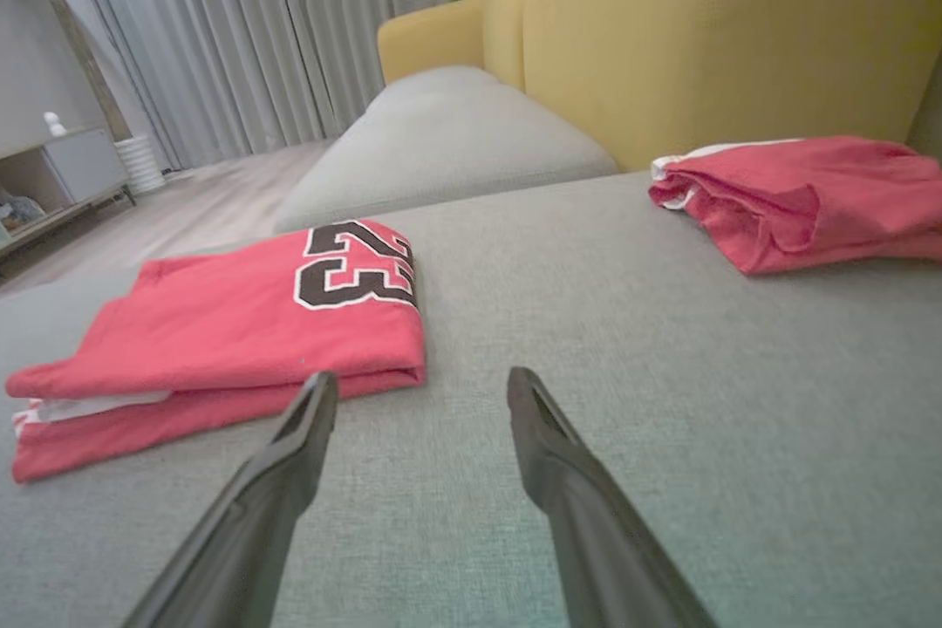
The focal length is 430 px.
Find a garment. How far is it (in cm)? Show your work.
Position in the image: (234, 332)
Edges: (7, 391), (413, 291)
Size in pixels = sqrt((413 - 7)^2 + (391 - 291)^2) = 418 px
True size ≈ 20.9 cm
Depth = focal length * true size / size in pixels = 430 * 20.9 / 418 = 21.5 cm
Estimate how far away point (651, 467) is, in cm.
15.9
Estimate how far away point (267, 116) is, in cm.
337.9
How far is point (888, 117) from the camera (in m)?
0.481
